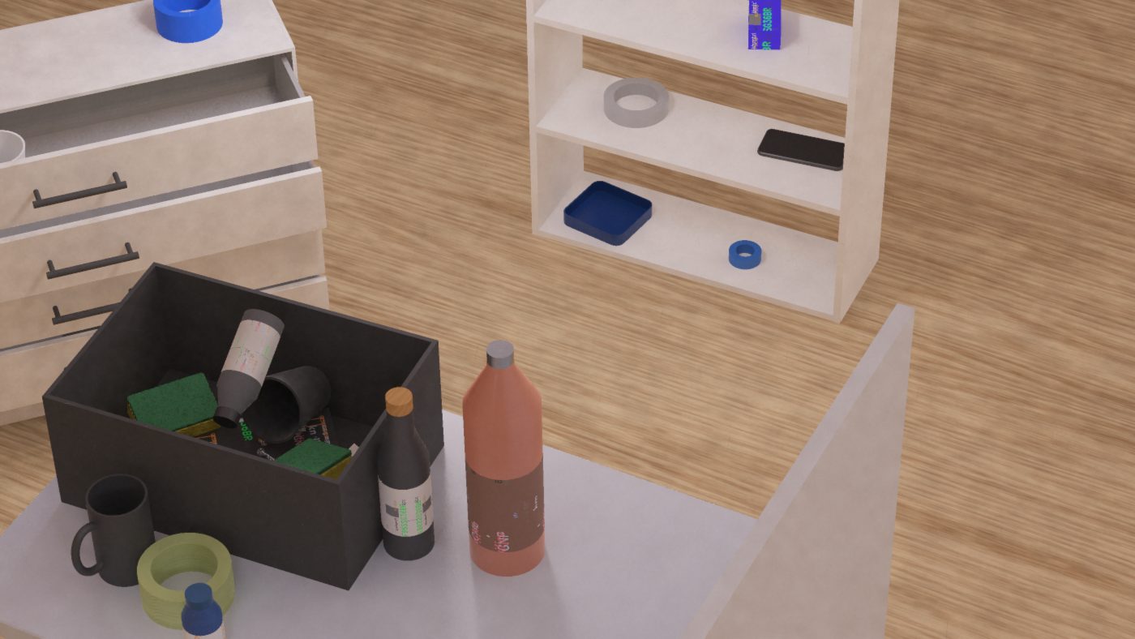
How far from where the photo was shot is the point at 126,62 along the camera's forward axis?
4.115m

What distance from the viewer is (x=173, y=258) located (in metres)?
4.125

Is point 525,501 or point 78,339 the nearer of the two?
point 525,501

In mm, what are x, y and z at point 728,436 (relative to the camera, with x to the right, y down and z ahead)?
(254, 185, 4360)

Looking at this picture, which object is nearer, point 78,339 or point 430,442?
point 430,442

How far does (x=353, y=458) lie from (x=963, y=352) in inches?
65.95

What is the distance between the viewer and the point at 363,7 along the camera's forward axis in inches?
207.34

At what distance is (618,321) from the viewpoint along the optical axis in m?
4.572

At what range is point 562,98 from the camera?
4646 millimetres

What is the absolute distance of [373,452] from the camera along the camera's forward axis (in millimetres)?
3127

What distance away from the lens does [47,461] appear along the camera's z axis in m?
4.336

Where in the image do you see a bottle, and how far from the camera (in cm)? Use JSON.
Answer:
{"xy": [202, 614], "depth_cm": 301.4}

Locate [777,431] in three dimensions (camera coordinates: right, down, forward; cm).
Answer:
(33.2, 17.7, 436.7)

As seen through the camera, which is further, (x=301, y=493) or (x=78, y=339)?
(x=78, y=339)

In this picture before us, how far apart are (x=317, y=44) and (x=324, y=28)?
2.00 inches

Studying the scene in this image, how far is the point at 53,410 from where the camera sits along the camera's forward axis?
10.419 ft

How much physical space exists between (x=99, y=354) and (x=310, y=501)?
0.354 m

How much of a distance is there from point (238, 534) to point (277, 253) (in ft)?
3.653
